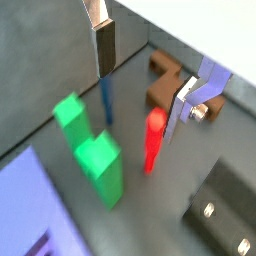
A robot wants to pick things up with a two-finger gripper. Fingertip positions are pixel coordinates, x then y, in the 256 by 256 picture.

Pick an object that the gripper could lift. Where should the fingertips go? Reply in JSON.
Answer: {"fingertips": [[86, 189], [120, 151]]}

